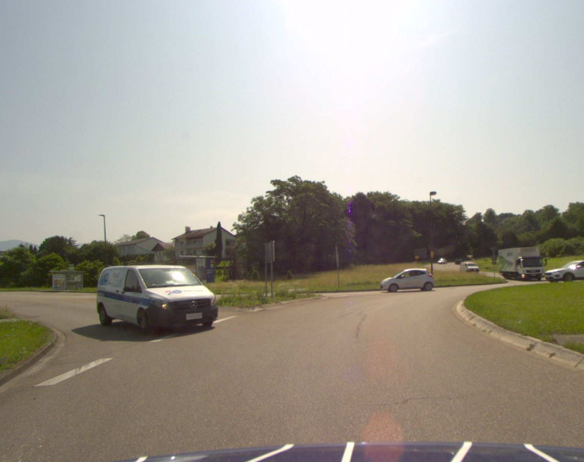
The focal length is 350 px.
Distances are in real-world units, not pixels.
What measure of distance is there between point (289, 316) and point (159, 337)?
14.0 ft

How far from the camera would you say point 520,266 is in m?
32.0

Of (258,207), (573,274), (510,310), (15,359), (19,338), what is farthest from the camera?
(258,207)

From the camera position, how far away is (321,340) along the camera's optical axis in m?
7.83

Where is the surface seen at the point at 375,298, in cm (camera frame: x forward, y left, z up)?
(1857, -475, -370)

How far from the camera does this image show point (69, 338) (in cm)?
1053

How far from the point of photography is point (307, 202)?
242 ft

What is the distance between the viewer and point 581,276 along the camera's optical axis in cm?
2095

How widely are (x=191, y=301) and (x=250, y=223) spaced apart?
62533 mm

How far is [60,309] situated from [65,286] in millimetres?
34401

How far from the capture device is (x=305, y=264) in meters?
67.6

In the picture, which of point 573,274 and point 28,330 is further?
point 573,274

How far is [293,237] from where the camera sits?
232ft

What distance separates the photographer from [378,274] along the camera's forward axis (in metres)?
54.1

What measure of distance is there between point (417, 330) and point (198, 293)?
20.2ft

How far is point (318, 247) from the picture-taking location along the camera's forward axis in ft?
246

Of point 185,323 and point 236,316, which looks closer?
point 185,323

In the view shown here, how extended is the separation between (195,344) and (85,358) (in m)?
2.12

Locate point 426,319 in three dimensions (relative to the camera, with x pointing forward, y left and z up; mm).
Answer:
(9516, -4020, -2591)

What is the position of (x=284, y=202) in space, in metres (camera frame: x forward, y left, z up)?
(71.88, 0.87, 5.65)

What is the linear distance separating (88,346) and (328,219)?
6446 centimetres

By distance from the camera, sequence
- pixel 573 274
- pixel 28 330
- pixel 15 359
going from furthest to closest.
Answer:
pixel 573 274 > pixel 28 330 > pixel 15 359

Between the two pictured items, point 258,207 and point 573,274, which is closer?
point 573,274
